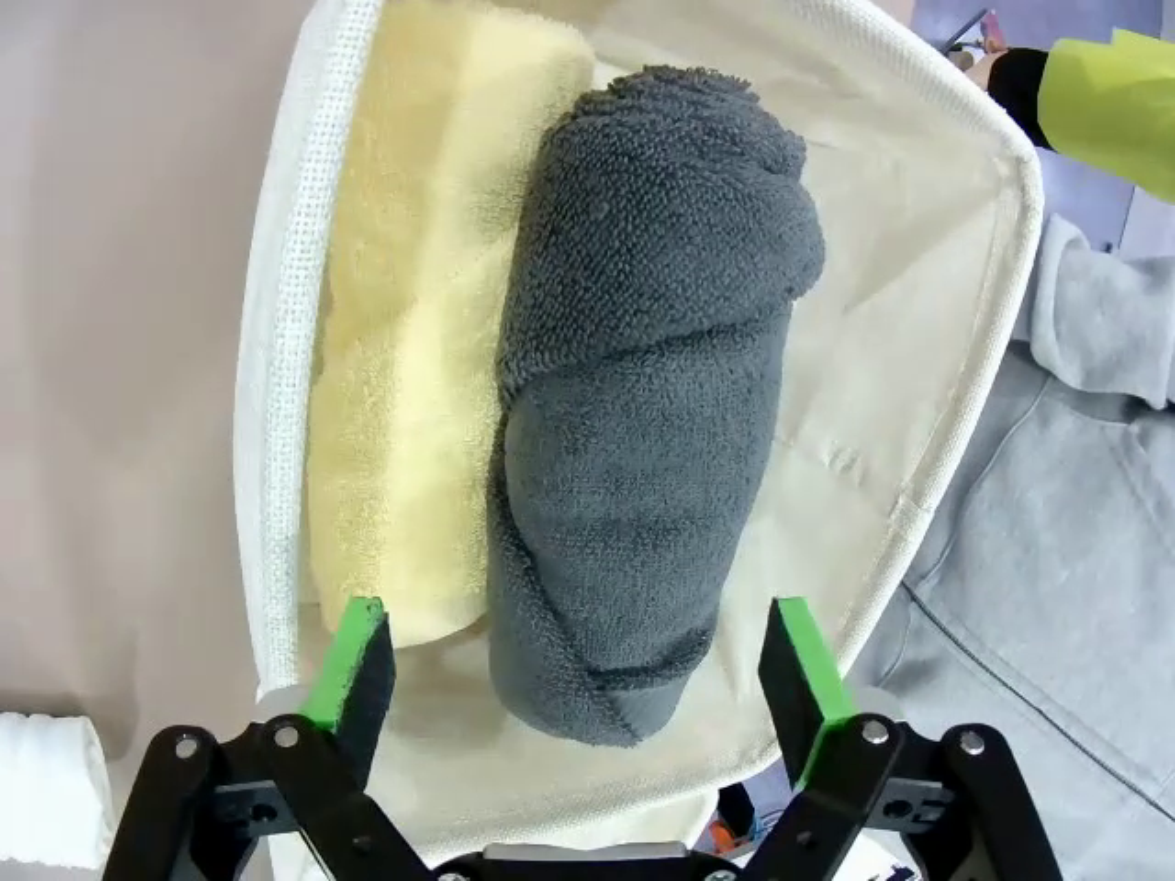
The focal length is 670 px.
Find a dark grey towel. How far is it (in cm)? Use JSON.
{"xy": [641, 404], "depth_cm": 15.5}
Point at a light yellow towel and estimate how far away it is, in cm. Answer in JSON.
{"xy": [412, 366], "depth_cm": 17.7}
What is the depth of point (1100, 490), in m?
0.33
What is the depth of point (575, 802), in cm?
23.3
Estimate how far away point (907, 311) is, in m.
0.23
